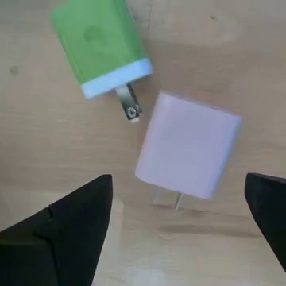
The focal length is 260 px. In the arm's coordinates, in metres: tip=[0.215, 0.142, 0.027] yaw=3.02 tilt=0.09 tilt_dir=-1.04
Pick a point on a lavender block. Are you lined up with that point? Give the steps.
Lavender block: pixel (190, 153)
Where the gripper would land: (181, 173)
Gap right in the picture ≈ 0.004 m
Gap up in the picture ≈ 0.010 m
Picture right, in the arm's axes = (cos(yaw), sin(yaw)) = (cos(3.02), sin(3.02)) = (-0.993, 0.121)
Picture up, in the arm's axes = (-sin(yaw), cos(yaw)) = (-0.121, -0.993)
Move = gap right · picture right + gap up · picture up = 0.004 · (-0.993, 0.121) + 0.010 · (-0.121, -0.993) = (-0.005, -0.009) m
New position = tip + move = (0.215, 0.142) + (-0.005, -0.009) = (0.210, 0.133) m
Distance to move = √((-0.005)² + (-0.009)²) = 0.010 m
Lined up (within 0.02 m)? 0.010 < 0.02, so yes
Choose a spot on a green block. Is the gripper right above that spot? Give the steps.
Green block: pixel (99, 43)
Where the gripper would land: (181, 173)
Gap right in the picture ≈ -0.035 m
Gap up in the picture ≈ 0.058 m
Picture right, in the arm's axes = (cos(yaw), sin(yaw)) = (cos(3.02), sin(3.02)) = (-0.993, 0.121)
Picture up, in the arm's axes = (-sin(yaw), cos(yaw)) = (-0.121, -0.993)
Move = gap right · picture right + gap up · picture up = -0.035 · (-0.993, 0.121) + 0.058 · (-0.121, -0.993) = (0.028, -0.062) m
New position = tip + move = (0.215, 0.142) + (0.028, -0.062) = (0.243, 0.080) m
Distance to move = √(0.028² + (-0.062)²) = 0.068 m
Lined up (within 0.02 m)? 0.068 ≥ 0.02, so no
